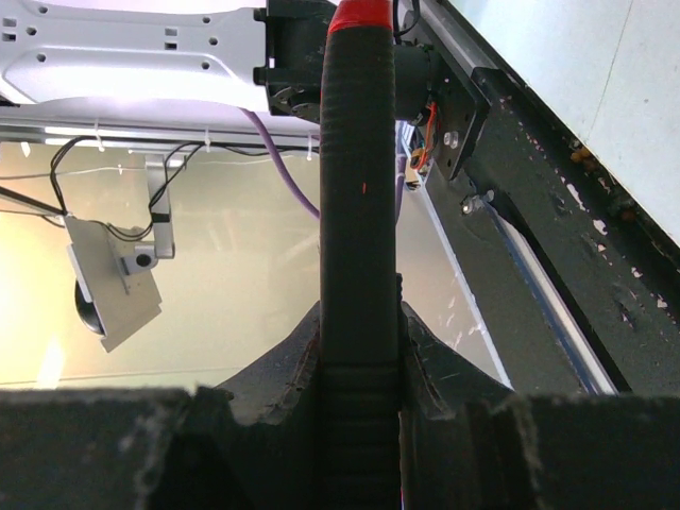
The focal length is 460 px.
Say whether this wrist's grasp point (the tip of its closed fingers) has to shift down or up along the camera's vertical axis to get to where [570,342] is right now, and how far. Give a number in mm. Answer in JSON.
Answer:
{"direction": "down", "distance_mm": 28}

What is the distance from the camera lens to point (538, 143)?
0.266m

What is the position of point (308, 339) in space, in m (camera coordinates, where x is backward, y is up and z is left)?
(-0.109, -0.020, 0.007)

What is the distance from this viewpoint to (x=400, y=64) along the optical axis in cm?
37.6

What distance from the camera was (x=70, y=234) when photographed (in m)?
0.645

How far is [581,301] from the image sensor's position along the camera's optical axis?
0.751 ft

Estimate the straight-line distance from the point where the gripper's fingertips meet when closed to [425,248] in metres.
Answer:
0.285

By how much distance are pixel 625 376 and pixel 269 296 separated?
0.922m

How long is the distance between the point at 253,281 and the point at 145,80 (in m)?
0.721

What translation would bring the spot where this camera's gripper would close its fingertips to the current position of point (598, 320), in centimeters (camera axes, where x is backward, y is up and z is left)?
(-6.9, -1.4, -12.1)

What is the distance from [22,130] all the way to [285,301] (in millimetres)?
599

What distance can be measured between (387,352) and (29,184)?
0.862 metres

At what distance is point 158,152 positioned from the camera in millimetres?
737

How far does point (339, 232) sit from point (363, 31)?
49 millimetres

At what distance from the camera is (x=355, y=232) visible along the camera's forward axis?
103mm

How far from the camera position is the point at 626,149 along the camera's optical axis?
0.668 ft

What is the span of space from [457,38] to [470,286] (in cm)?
19.9

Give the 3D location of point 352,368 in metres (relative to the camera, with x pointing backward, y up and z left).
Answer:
(-0.099, -0.025, -0.003)

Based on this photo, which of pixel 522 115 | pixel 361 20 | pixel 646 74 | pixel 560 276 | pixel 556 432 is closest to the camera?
pixel 556 432

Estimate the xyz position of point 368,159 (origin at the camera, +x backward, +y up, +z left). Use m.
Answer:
(-0.104, 0.022, -0.007)

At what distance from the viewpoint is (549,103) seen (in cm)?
25.7

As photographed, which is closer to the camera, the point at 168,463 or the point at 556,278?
the point at 168,463

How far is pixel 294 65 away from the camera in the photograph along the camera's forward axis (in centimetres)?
34.1

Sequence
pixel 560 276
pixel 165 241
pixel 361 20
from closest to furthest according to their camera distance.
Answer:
pixel 361 20 → pixel 560 276 → pixel 165 241

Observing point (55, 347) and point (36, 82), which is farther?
point (55, 347)

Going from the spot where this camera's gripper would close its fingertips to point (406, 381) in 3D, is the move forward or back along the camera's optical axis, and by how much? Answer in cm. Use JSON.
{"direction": "back", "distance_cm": 4.9}

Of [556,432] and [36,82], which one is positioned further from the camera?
[36,82]
